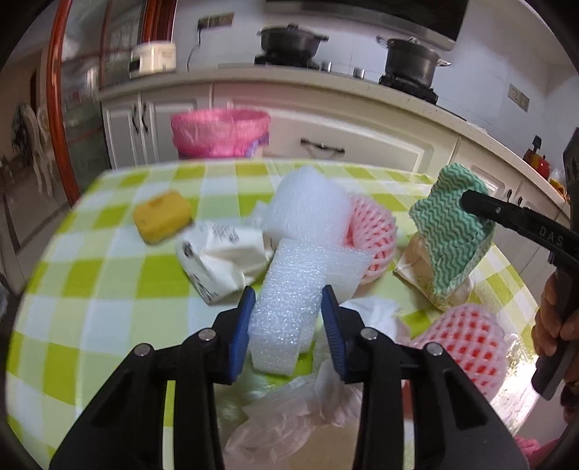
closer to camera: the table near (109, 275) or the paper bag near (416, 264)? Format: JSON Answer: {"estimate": "table"}
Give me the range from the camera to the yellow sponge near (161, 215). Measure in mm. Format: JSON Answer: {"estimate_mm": 219}
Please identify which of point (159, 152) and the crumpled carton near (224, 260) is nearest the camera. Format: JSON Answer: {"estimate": "crumpled carton near (224, 260)"}
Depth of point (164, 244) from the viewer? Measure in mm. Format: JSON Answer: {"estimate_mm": 225}
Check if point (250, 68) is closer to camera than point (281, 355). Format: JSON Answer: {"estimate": false}
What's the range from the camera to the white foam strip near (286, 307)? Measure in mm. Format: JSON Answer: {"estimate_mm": 118}
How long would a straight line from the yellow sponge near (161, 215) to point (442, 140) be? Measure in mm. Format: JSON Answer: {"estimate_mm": 647}
